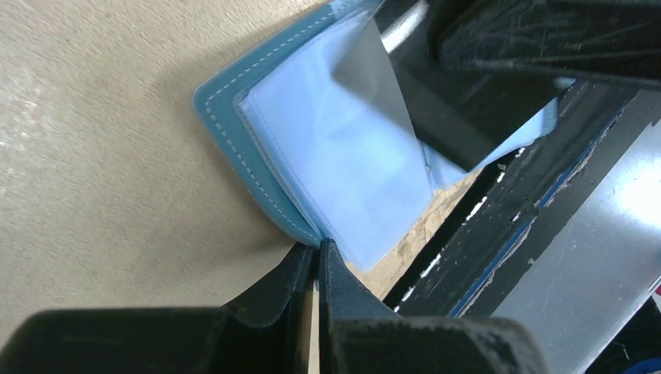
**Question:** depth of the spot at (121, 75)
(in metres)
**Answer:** 0.095 metres

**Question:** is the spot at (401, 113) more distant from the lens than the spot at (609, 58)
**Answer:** yes

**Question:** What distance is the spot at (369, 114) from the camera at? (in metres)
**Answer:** 0.124 metres

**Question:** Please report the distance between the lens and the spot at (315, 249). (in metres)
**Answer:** 0.130 metres

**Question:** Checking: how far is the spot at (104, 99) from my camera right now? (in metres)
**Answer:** 0.095 metres

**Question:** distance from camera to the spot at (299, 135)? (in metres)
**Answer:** 0.115 metres

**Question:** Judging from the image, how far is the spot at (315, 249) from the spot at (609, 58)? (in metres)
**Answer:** 0.114 metres

